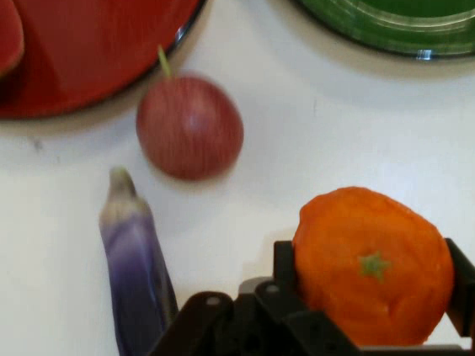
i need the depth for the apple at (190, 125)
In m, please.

About 0.284 m.

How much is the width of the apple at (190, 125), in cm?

6.1 cm

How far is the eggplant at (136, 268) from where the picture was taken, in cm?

The eggplant at (136, 268) sits about 28.5 cm away.

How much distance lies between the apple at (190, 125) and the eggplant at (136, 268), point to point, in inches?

That's roughly 3.4 in.

